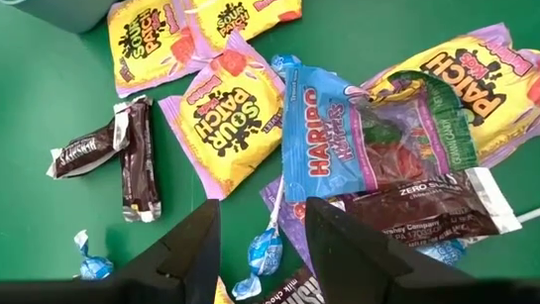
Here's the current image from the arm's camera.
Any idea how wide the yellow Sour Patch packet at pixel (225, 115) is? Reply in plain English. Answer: The estimated width of the yellow Sour Patch packet at pixel (225, 115) is 7.3 cm.
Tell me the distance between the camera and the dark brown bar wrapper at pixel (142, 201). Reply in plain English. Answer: The depth of the dark brown bar wrapper at pixel (142, 201) is 21.2 cm.
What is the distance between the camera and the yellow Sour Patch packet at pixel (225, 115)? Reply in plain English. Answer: Looking through the camera, the yellow Sour Patch packet at pixel (225, 115) is about 19.5 cm away.
